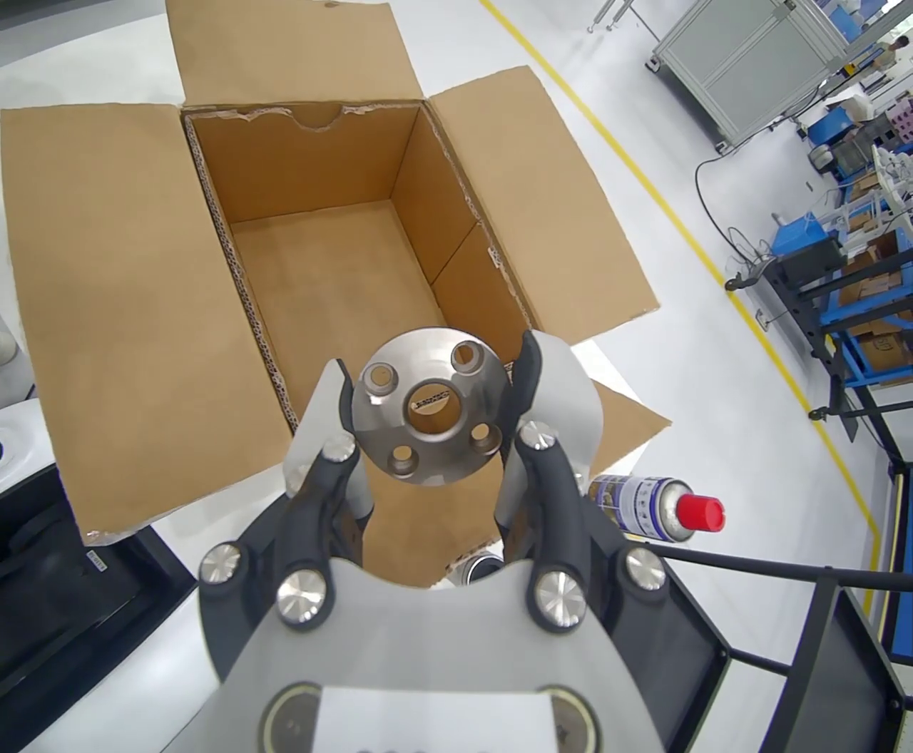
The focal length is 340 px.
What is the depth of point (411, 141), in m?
0.389
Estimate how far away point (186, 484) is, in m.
0.200
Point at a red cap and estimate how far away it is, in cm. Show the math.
Location: (701, 513)
Opposite edges: (676, 510), (725, 515)
Span in pixels = √((725 − 676)² + (515 − 510)²) = 49 px
Actual span ≈ 4.4 cm
Depth = focal length × actual span ÷ span in pixels = 340 × 4.4 ÷ 49 = 30.5 cm
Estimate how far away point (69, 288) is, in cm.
19.5
